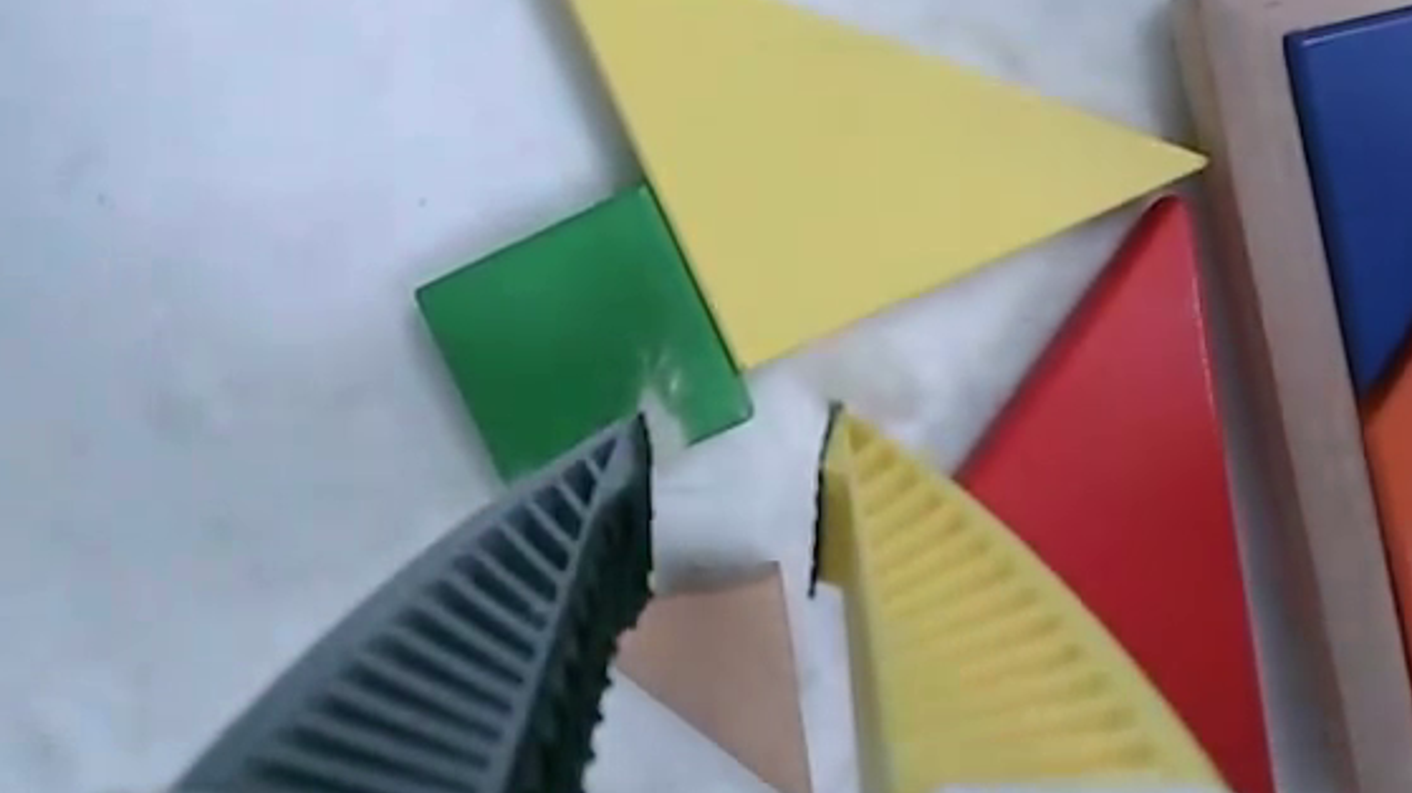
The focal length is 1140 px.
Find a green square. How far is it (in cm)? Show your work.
Position in the image: (572, 329)
Edge pixels: (468, 409), (700, 296)
Apparent size = sqrt((700 - 468)**2 + (409 - 296)**2) = 258 px
Physical size ~ 3.6 cm
Distance from the camera = focal length * physical size / apparent size = 1140 * 3.6 / 258 = 15.9 cm
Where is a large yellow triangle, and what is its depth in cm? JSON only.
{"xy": [794, 155], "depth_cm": 15.6}
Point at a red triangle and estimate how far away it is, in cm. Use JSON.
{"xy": [1135, 460], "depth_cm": 15.5}
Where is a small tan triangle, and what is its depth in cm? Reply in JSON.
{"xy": [731, 662], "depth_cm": 16.5}
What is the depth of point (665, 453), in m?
0.16
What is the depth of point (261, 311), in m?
0.17
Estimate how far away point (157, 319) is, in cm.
16.6
